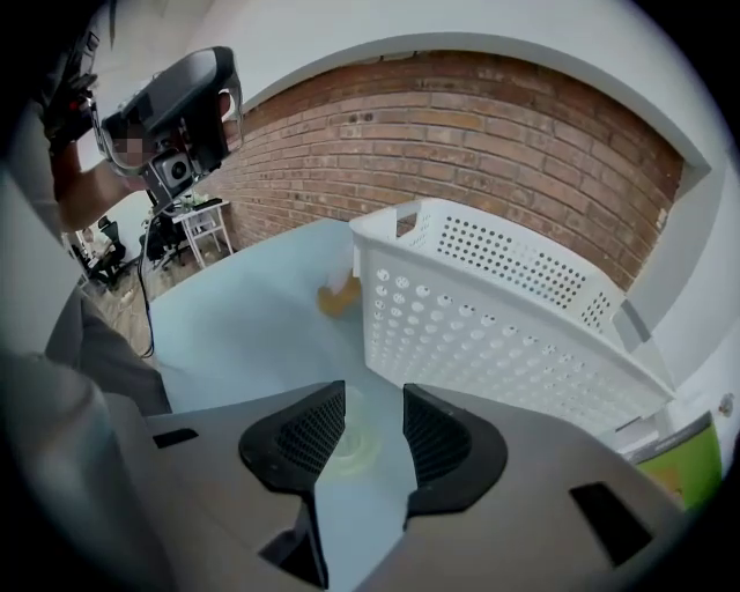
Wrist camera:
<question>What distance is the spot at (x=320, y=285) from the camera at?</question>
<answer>0.420 m</answer>
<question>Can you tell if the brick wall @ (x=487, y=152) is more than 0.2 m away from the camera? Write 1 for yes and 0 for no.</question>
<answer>1</answer>
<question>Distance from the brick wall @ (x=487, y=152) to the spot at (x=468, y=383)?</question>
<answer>0.610 m</answer>
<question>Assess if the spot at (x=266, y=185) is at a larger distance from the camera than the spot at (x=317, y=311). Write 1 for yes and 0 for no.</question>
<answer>1</answer>
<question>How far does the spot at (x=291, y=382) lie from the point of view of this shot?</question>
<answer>0.237 m</answer>
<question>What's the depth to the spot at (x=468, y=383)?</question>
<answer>0.146 m</answer>
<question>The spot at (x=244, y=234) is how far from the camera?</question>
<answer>1.610 m</answer>
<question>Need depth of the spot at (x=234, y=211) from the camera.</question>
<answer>1.504 m</answer>
